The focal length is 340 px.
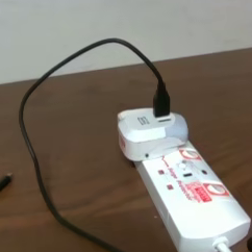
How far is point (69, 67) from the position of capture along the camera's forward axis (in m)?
0.615

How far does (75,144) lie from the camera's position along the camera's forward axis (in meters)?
0.430

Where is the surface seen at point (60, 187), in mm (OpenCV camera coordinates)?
(-71, 67, 362)

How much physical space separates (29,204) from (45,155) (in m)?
0.084

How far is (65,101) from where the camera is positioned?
533 mm

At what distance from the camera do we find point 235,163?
399 mm

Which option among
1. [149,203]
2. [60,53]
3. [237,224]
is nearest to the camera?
[237,224]

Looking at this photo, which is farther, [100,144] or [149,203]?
[100,144]

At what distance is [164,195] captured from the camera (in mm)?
320

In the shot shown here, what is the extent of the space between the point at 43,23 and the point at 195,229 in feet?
1.381

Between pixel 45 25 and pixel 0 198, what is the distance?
326 millimetres

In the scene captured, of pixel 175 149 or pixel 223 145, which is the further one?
pixel 223 145

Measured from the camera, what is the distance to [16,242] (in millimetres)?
300

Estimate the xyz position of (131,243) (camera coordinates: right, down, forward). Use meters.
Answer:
(0.004, 0.103, 0.302)

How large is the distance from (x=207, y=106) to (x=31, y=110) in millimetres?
260

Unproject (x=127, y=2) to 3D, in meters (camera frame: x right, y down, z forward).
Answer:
(0.001, -0.211, 0.581)

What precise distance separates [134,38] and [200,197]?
381mm

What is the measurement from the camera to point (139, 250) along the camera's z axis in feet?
0.969

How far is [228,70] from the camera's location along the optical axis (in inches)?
24.15

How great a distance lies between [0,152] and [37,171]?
72mm

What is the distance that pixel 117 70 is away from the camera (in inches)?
24.70

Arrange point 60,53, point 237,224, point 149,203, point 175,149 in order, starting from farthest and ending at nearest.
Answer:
point 60,53 > point 175,149 > point 149,203 > point 237,224

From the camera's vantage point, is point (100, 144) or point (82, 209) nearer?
point (82, 209)
